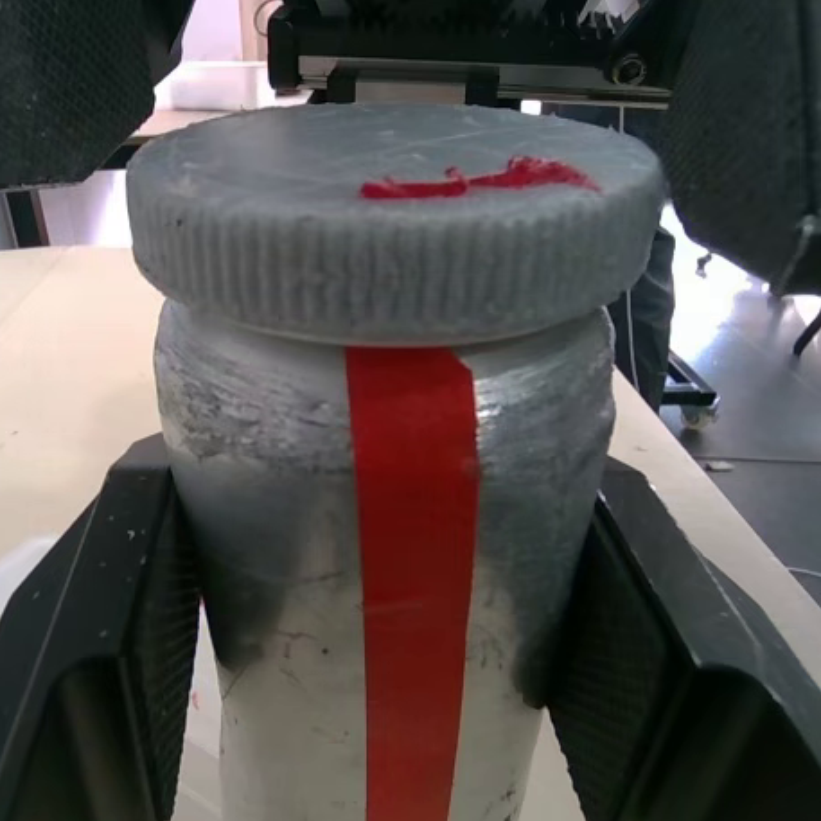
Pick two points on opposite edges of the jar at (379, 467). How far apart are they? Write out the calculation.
Real size ≈ 4.0 cm
Endpoints: (173, 467), (600, 467)
Size in pixels = 600 - 173 = 427 px
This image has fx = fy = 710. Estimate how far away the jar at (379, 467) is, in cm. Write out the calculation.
Depth = focal length * real size / size in pixels = 710 * 4.0 / 427 = 6.7 cm
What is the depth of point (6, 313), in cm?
45.5
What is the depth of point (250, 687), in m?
0.076
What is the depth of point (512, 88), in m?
0.121
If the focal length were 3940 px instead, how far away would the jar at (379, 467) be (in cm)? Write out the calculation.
Depth = focal length * real size / size in pixels = 3940 * 4.0 / 427 = 36.9 cm
